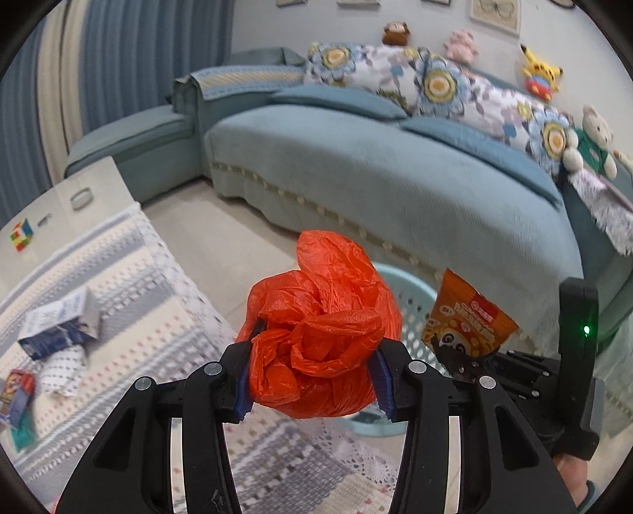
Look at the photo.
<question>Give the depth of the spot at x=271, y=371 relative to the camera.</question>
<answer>3.5 inches</answer>
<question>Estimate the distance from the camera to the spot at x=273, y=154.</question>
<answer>29.4 inches</answer>
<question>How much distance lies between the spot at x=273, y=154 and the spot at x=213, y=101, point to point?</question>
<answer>18.7 inches</answer>
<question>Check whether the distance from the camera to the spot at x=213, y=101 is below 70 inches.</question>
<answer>yes</answer>
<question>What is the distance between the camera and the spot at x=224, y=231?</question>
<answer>37.3 inches</answer>
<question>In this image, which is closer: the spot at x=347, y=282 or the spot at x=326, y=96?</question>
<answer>the spot at x=347, y=282</answer>
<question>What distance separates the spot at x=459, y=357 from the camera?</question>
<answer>6.5 inches</answer>
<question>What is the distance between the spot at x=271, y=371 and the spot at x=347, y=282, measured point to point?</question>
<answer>2.4 inches</answer>
